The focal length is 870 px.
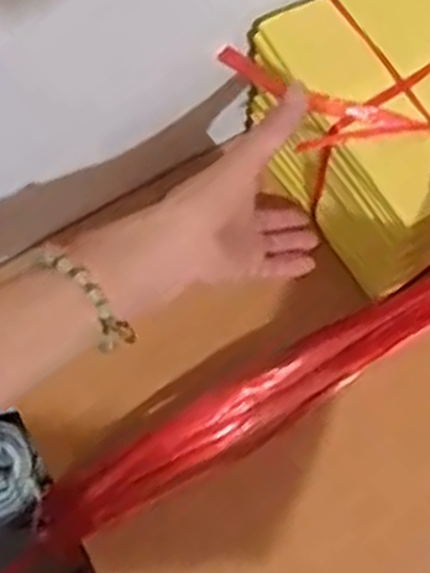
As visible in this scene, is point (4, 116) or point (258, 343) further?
point (258, 343)

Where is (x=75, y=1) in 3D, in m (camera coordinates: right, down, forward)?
(-0.076, -0.157, 0.488)

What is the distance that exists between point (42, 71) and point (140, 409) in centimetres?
24.0

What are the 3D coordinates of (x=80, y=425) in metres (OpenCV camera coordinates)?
(-0.091, 0.095, 0.618)

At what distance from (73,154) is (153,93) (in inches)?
2.68

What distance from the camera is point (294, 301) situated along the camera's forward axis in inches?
24.42

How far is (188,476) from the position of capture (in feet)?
1.90

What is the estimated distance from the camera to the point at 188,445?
57.8cm

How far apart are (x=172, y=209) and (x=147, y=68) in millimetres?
110

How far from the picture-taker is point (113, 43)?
0.52 metres

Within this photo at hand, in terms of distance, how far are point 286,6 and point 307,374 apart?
0.785 feet

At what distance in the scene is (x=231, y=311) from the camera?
62.3 centimetres

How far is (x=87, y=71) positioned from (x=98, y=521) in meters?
0.29

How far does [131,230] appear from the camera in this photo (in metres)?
0.49

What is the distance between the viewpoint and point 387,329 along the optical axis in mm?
589

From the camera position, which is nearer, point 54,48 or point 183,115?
point 54,48

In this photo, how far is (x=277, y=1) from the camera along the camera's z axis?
552 mm

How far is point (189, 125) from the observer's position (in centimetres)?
61.9

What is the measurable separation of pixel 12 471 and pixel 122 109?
0.51 m

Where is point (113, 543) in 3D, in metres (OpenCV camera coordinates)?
(-0.068, 0.174, 0.609)
